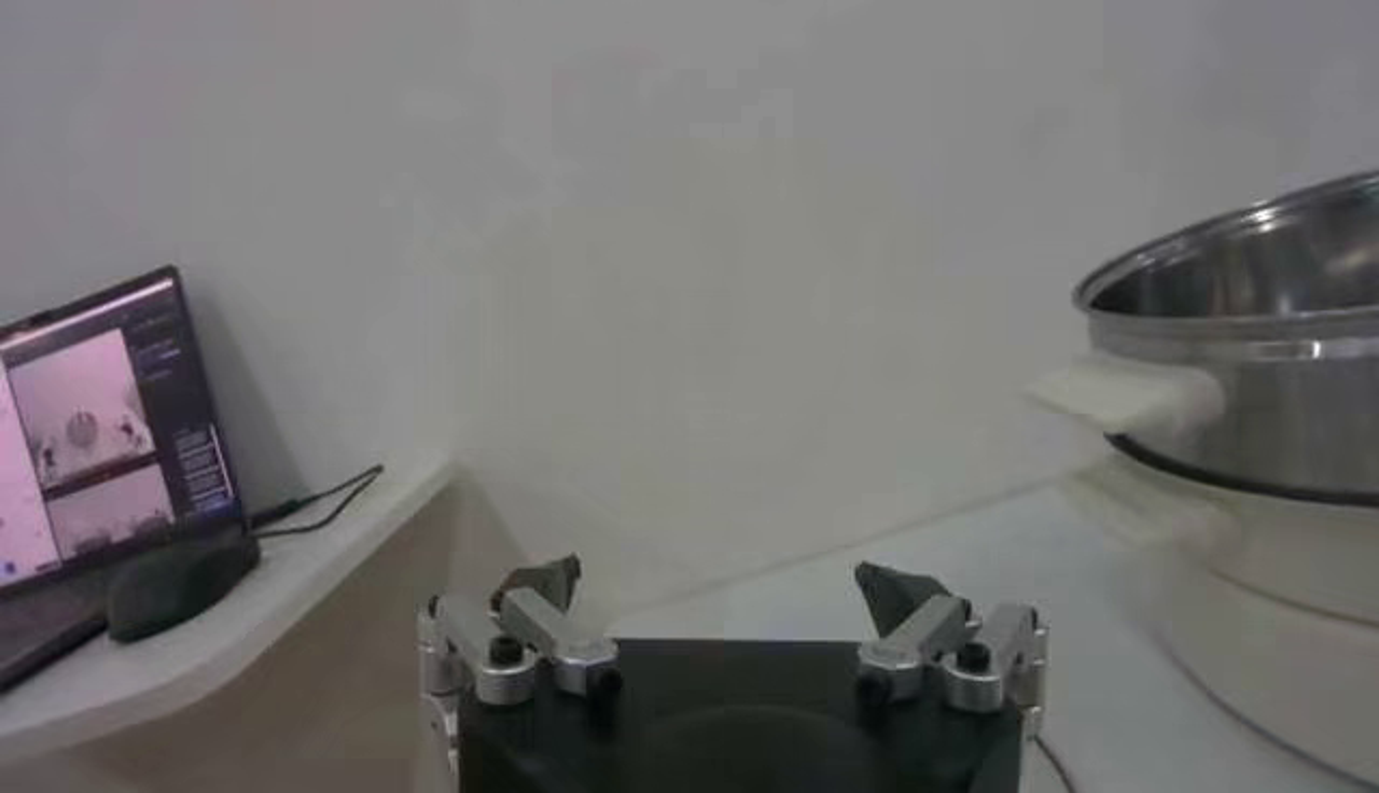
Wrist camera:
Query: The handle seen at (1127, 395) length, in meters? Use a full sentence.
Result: At full length, the handle seen at (1127, 395) measures close to 0.082 meters.
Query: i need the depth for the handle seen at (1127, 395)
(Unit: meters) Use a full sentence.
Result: The handle seen at (1127, 395) sits 0.300 meters from the camera.
